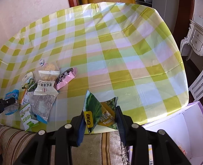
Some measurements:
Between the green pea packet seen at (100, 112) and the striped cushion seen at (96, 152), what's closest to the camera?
the green pea packet

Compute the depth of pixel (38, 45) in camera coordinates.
43.1 cm

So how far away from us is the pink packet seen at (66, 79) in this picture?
23.3 cm

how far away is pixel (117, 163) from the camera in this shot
10.9 cm

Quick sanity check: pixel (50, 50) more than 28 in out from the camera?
no

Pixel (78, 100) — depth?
20.9 cm

